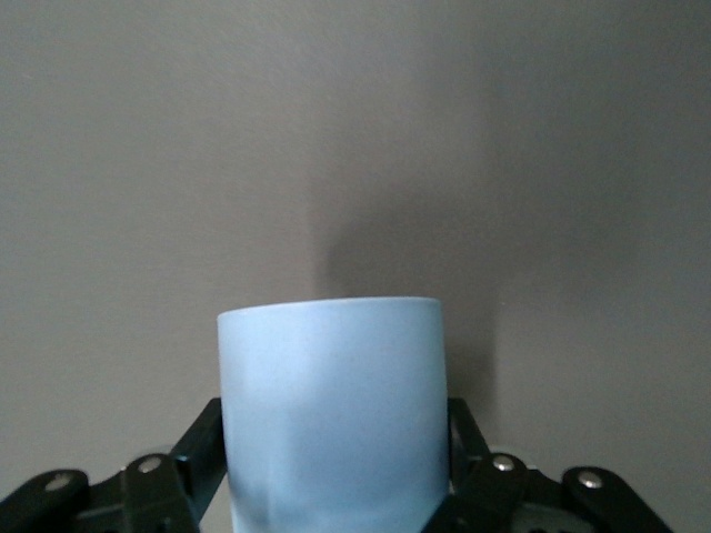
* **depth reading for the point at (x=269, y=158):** 22.3 centimetres
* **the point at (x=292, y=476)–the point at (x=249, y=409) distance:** 2.1 centimetres
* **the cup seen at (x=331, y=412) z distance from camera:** 11.1 centimetres
